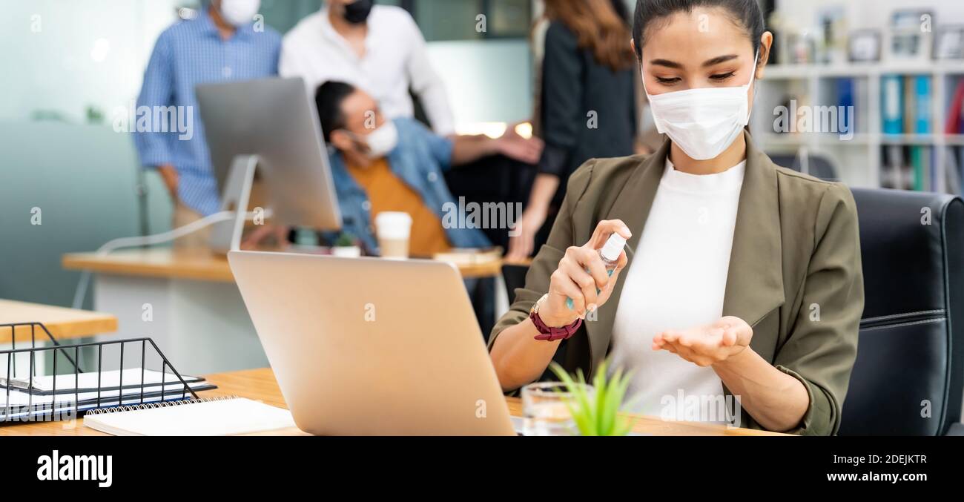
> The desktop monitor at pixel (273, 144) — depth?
13.2 feet
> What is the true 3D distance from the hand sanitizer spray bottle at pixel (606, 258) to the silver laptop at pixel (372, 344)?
1.1 feet
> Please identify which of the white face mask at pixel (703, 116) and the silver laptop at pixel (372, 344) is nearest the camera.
the silver laptop
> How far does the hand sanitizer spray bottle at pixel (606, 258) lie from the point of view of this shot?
6.4 feet
